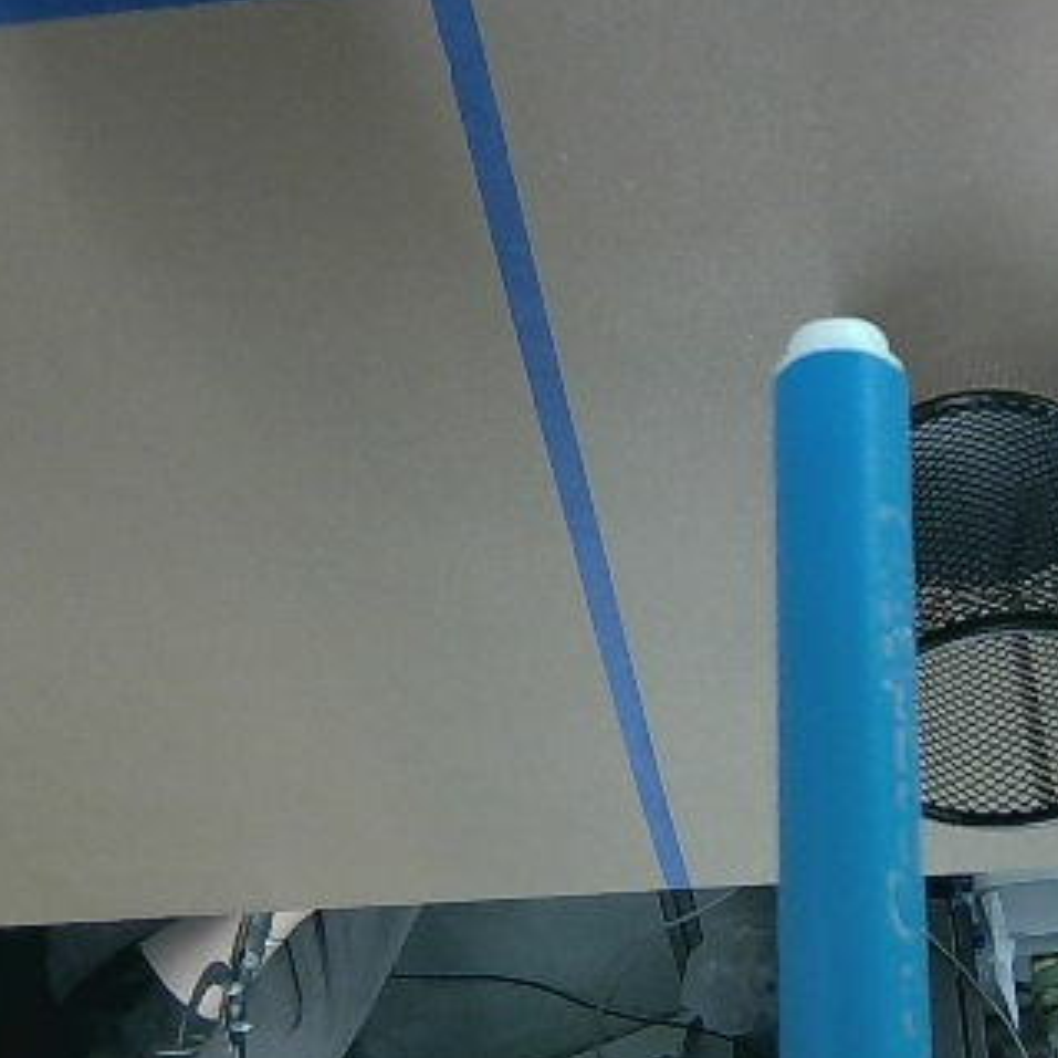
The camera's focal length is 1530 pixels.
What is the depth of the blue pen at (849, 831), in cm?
14.6
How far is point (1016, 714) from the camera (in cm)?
47.4
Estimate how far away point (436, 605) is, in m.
0.527
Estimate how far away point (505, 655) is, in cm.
54.5
